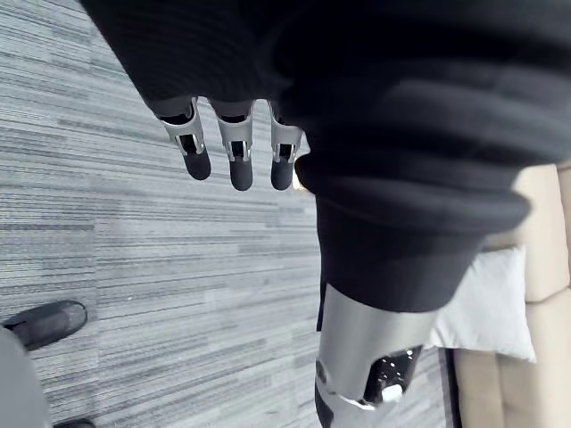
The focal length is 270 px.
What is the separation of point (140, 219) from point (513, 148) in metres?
0.635

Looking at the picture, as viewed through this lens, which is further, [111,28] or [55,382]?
[55,382]

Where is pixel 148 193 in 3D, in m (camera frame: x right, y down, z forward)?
(-0.312, -0.061, 0.582)

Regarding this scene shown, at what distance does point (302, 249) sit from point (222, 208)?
26.9 cm

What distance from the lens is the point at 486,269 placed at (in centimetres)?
107.1

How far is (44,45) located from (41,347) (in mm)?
565

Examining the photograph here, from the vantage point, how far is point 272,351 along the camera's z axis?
2.360 ft

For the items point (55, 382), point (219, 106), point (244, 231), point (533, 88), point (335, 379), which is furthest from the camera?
point (244, 231)

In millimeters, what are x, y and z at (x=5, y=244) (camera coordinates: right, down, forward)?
(-495, 39, 460)

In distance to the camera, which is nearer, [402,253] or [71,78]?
[402,253]

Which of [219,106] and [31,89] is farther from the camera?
[31,89]

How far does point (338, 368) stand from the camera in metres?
0.077

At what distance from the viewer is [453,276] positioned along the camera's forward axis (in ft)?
0.199

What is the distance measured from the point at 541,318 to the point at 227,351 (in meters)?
1.170

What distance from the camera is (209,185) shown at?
0.659 meters

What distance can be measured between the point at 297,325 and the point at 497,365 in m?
1.028

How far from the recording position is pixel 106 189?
542 millimetres

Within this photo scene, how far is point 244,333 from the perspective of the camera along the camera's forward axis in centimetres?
68.0

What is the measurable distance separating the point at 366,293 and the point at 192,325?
636mm

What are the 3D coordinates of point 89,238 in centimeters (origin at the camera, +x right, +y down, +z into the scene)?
(-39.3, 3.1, 52.2)

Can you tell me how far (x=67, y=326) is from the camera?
0.480 m

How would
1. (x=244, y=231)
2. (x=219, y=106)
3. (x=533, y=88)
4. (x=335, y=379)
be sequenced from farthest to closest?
1. (x=244, y=231)
2. (x=219, y=106)
3. (x=335, y=379)
4. (x=533, y=88)

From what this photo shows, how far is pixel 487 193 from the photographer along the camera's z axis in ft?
0.163
